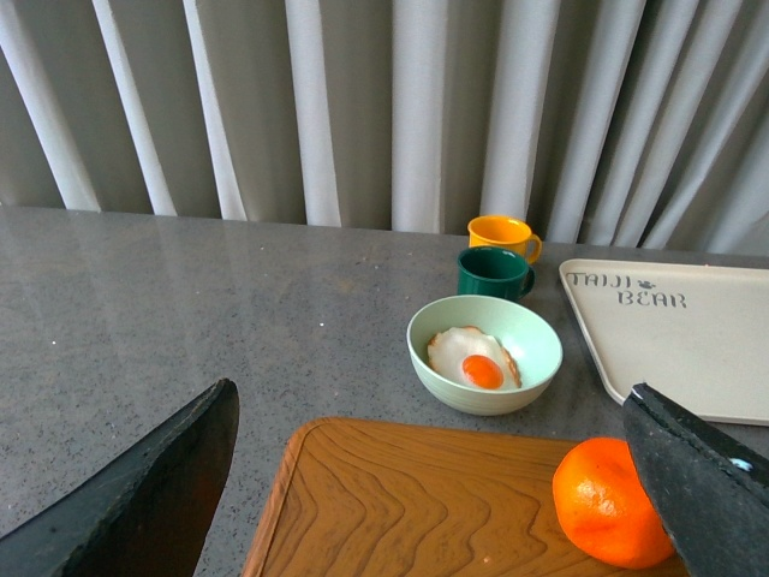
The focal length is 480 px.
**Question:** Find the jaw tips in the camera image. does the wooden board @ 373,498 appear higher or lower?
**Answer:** Lower

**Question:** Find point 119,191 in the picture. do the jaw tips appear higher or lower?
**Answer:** Lower

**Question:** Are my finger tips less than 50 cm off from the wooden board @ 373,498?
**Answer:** Yes

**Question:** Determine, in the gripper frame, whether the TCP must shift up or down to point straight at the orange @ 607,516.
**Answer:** Down

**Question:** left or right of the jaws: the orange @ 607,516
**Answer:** Right

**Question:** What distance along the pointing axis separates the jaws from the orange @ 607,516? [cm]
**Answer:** 8.9 cm

